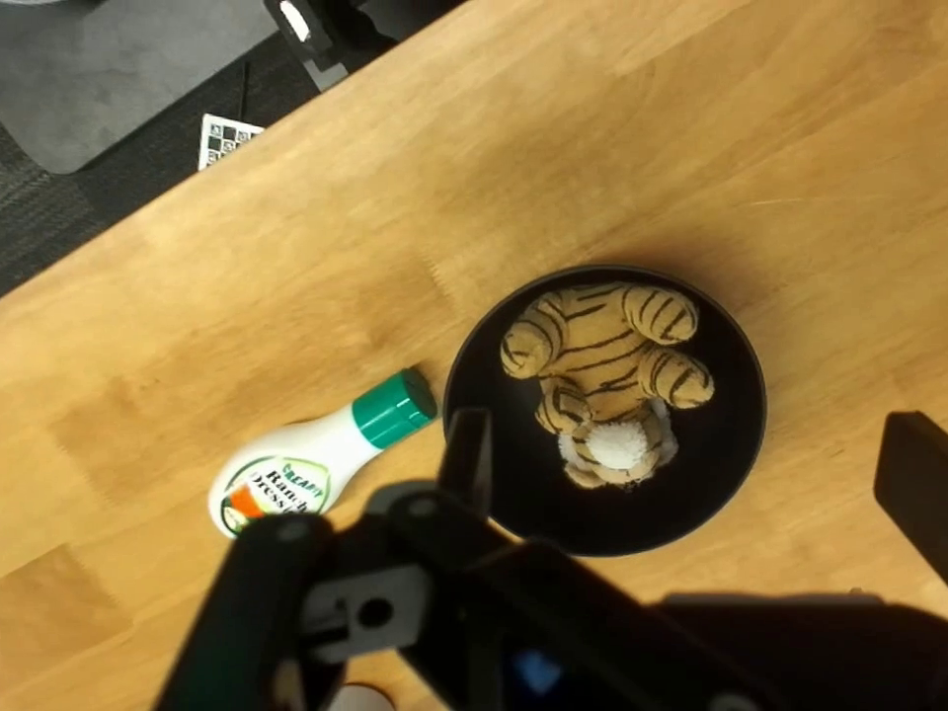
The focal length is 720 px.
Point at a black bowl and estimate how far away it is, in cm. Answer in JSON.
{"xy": [602, 527], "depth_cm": 43.6}
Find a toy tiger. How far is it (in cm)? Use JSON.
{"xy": [602, 356], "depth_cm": 37.8}
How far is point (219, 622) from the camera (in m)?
0.089
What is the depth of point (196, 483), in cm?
47.4
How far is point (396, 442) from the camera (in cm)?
43.4
